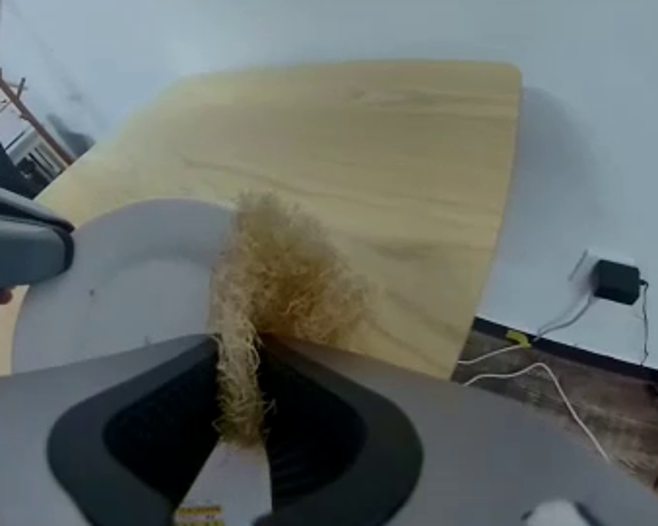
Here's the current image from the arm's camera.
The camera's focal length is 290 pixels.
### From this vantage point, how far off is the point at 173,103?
0.383 meters from the camera.

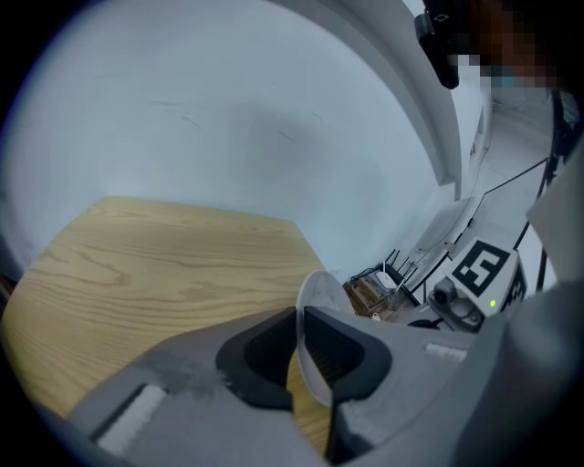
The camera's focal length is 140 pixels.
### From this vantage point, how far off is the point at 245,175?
0.329 meters from the camera.

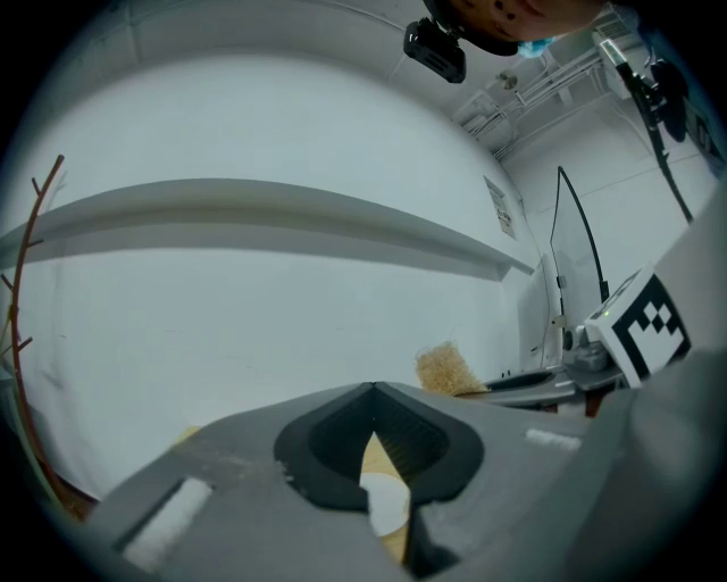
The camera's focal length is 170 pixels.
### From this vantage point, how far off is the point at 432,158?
0.768 meters from the camera.

